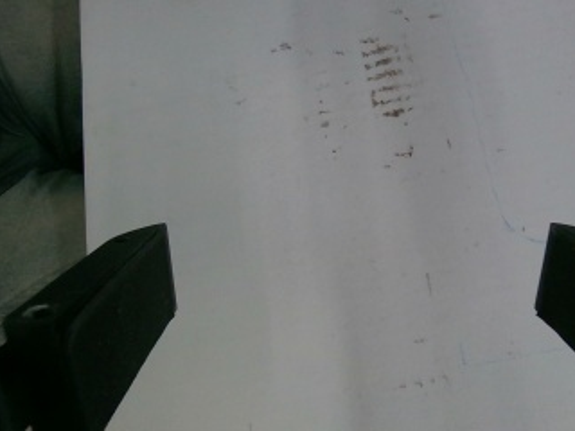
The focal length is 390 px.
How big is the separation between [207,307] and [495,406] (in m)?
0.204

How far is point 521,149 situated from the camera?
283 mm

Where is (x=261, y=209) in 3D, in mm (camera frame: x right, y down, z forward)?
(-18, -5, 288)

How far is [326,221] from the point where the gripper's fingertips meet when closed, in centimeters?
17.1

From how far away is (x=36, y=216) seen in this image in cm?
40.8

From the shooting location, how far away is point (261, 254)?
0.921ft

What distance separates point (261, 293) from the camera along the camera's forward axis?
27.5 centimetres

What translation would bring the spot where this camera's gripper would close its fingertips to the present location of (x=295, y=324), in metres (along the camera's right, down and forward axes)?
(-0.012, 0.068, 0.157)

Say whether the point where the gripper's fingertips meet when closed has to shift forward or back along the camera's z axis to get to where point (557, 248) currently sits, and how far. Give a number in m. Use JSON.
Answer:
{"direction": "back", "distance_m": 0.029}

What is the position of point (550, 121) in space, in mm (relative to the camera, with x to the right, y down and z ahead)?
(205, -74, 286)

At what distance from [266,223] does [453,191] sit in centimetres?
14.0

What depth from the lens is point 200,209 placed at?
0.291m

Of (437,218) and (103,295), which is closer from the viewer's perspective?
(103,295)

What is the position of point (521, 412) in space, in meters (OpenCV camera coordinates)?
(0.155, 0.130, 0.244)

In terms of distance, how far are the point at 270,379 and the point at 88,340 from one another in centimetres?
21.6

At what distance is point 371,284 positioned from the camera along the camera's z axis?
10.63 inches

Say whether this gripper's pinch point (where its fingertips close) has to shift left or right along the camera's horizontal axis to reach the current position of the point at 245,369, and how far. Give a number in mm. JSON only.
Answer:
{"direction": "left", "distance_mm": 46}

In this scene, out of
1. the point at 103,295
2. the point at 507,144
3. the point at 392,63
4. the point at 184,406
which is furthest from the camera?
the point at 392,63

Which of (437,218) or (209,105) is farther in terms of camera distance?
(209,105)

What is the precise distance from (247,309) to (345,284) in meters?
0.071

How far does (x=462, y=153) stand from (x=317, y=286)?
148mm

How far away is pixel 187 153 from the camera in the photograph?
30.1 centimetres

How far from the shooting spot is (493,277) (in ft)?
0.868

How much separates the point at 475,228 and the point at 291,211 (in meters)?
0.134

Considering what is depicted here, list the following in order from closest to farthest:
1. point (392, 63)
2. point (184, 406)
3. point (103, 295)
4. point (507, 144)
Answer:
point (103, 295), point (184, 406), point (507, 144), point (392, 63)

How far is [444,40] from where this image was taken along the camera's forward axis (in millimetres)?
307
